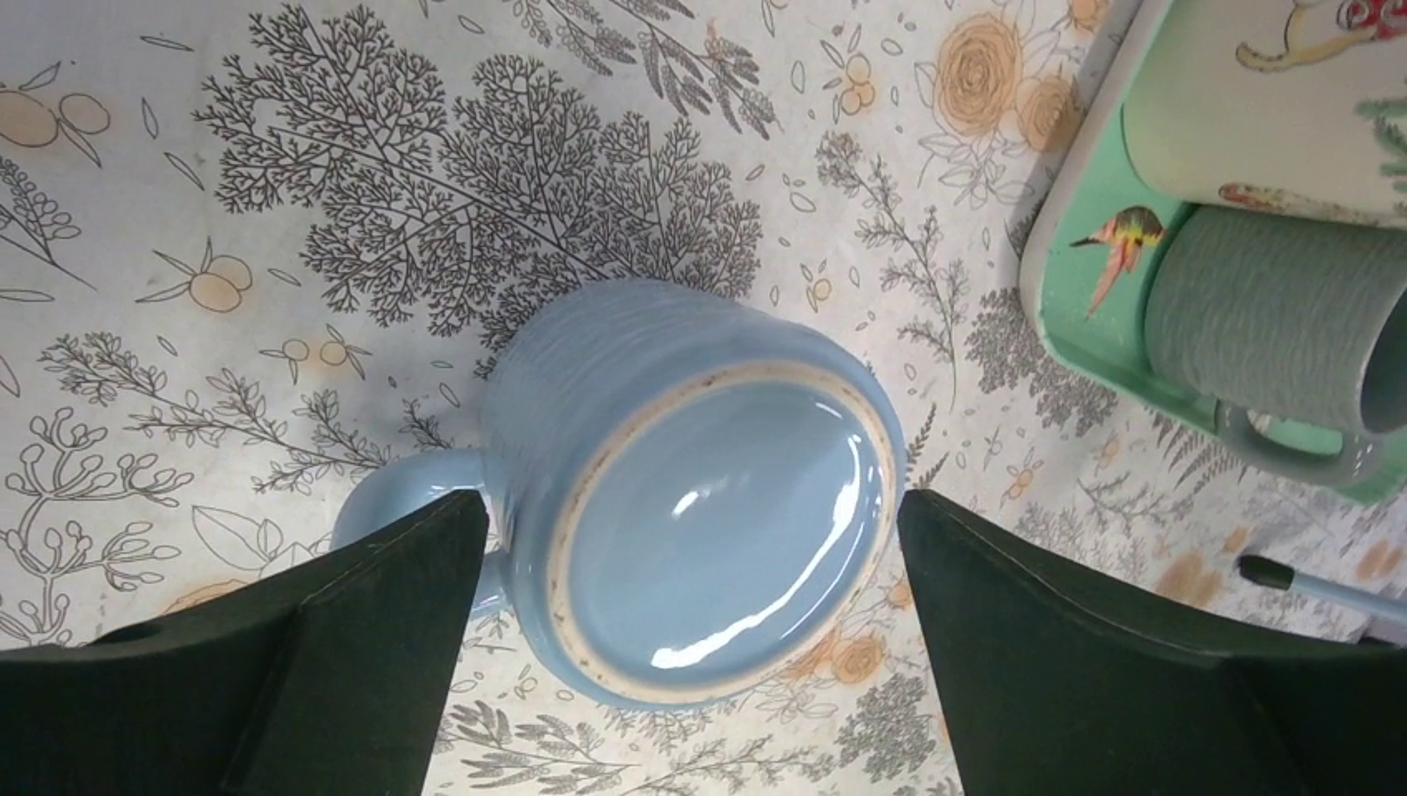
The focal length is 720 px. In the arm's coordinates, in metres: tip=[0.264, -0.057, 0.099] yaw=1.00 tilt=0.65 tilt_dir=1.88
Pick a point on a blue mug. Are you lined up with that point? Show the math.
Blue mug: pixel (686, 465)
Spot straight below the gripper: (683, 482)
Gap right in the image ~ 0.001 m
Gap up in the image ~ 0.004 m
Image right, in the arm's axes = (cos(yaw), sin(yaw)) = (cos(1.00), sin(1.00)) = (0.540, 0.841)
Image up, in the arm's axes = (-sin(yaw), cos(yaw)) = (-0.841, 0.540)
Move = gap right * image right + gap up * image up = 0.001 * (0.540, 0.841) + 0.004 * (-0.841, 0.540) = (-0.003, 0.003) m
New position = tip + move = (0.264, -0.057) + (-0.003, 0.003) = (0.261, -0.054) m
Distance to move = sqrt((-0.003)**2 + 0.003**2) = 0.004 m
Lined up (within 0.02 m)? 0.004 < 0.02, so yes
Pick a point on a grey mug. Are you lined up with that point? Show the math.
Grey mug: pixel (1276, 305)
Spot straight below the gripper: (683, 482)
Gap right in the image ~ 0.267 m
Gap up in the image ~ 0.005 m
Image right, in the arm's axes = (cos(yaw), sin(yaw)) = (cos(1.00), sin(1.00)) = (0.540, 0.841)
Image up, in the arm's axes = (-sin(yaw), cos(yaw)) = (-0.841, 0.540)
Move = gap right * image right + gap up * image up = 0.267 * (0.540, 0.841) + 0.005 * (-0.841, 0.540) = (0.140, 0.227) m
New position = tip + move = (0.264, -0.057) + (0.140, 0.227) = (0.404, 0.170) m
Distance to move = sqrt(0.140**2 + 0.227**2) = 0.267 m
Lined up (within 0.02 m)? 0.267 >= 0.02, so no
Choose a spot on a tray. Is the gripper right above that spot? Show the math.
Tray: pixel (1092, 344)
Spot straight below the gripper: (683, 482)
Gap right in the image ~ 0.239 m
Gap up in the image ~ -0.022 m (measured in the arm's xy plane; from this camera angle, the point appears above the landing spot)
Image right, in the arm's axes = (cos(yaw), sin(yaw)) = (cos(1.00), sin(1.00)) = (0.540, 0.841)
Image up, in the arm's axes = (-sin(yaw), cos(yaw)) = (-0.841, 0.540)
Move = gap right * image right + gap up * image up = 0.239 * (0.540, 0.841) + (-0.022) * (-0.841, 0.540) = (0.148, 0.189) m
New position = tip + move = (0.264, -0.057) + (0.148, 0.189) = (0.412, 0.132) m
Distance to move = sqrt(0.148**2 + 0.189**2) = 0.240 m
Lined up (within 0.02 m)? 0.240 >= 0.02, so no
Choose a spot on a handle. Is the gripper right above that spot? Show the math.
Handle: pixel (1341, 468)
Spot straight below the gripper: (683, 482)
Gap right in the image ~ 0.324 m
Gap up in the image ~ -0.072 m
Image right, in the arm's axes = (cos(yaw), sin(yaw)) = (cos(1.00), sin(1.00)) = (0.540, 0.841)
Image up, in the arm's axes = (-sin(yaw), cos(yaw)) = (-0.841, 0.540)
Move = gap right * image right + gap up * image up = 0.324 * (0.540, 0.841) + (-0.072) * (-0.841, 0.540) = (0.236, 0.234) m
New position = tip + move = (0.264, -0.057) + (0.236, 0.234) = (0.500, 0.177) m
Distance to move = sqrt(0.236**2 + 0.234**2) = 0.332 m
Lined up (within 0.02 m)? 0.332 >= 0.02, so no
